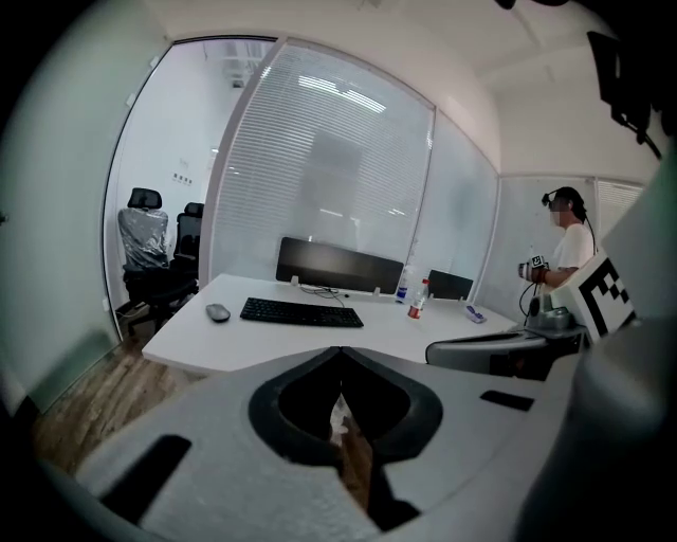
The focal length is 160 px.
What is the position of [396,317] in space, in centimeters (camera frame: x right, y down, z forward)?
(29.1, 23.3, 75.8)

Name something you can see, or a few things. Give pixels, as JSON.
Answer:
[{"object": "person", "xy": [571, 249]}]

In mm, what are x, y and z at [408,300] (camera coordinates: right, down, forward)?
(512, 213, 1088)

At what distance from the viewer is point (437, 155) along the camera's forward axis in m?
0.967

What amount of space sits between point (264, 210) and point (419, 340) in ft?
3.100

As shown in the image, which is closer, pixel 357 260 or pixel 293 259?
pixel 293 259

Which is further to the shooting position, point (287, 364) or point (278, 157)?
point (278, 157)

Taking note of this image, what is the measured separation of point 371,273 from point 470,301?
145.5 cm

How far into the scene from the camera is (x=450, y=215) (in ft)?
3.681

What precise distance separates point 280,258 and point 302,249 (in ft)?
0.396

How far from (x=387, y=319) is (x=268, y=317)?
52.0cm

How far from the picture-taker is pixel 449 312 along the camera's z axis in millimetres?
1001

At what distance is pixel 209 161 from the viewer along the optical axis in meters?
2.023

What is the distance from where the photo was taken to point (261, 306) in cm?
52.6

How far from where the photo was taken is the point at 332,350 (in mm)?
99

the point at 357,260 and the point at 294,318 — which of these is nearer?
the point at 294,318

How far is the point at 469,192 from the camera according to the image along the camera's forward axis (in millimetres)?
1146

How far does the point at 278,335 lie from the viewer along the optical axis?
1.425 ft
